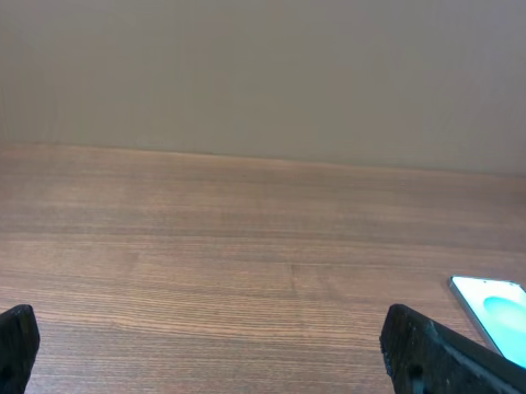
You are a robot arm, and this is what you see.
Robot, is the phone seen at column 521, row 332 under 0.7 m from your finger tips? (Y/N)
Y

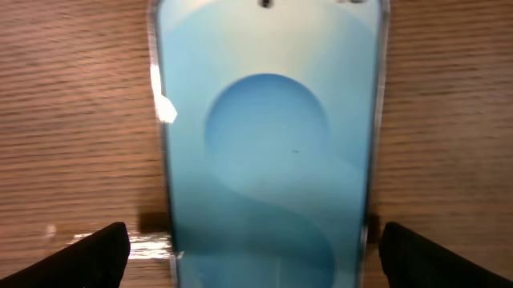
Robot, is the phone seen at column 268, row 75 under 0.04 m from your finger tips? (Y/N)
N

